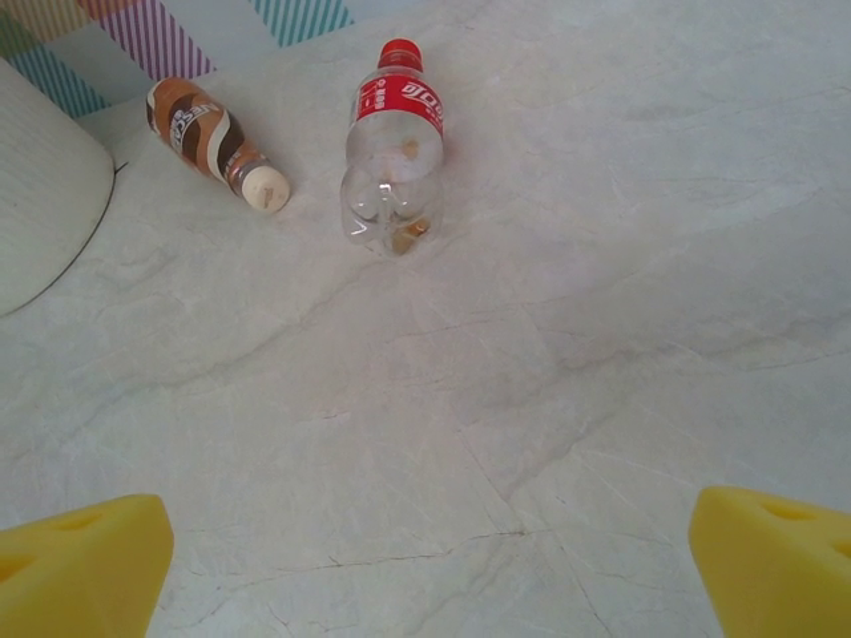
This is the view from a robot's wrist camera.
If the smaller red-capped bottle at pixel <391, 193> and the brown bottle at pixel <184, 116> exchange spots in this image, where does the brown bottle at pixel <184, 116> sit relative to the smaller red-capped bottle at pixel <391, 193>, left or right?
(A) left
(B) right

(B) right

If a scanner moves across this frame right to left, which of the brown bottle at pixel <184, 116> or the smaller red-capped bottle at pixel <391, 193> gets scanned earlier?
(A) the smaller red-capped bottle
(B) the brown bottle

(A) the smaller red-capped bottle

